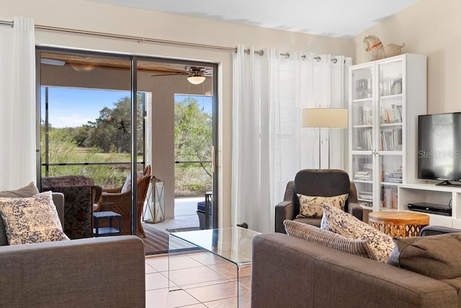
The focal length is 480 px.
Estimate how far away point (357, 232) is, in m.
2.23
